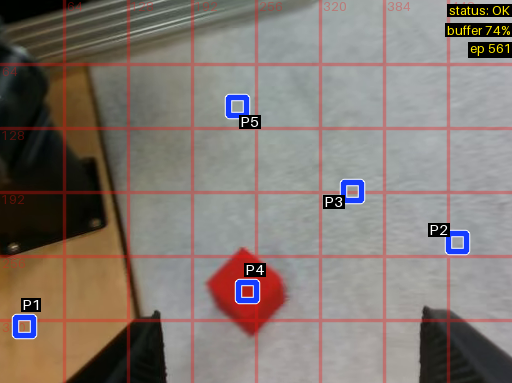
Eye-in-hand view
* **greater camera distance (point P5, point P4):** point P5
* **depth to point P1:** 42.5 cm
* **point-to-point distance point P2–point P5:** 23.5 cm
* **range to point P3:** 46.1 cm
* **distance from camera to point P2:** 42.3 cm
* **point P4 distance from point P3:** 13.7 cm
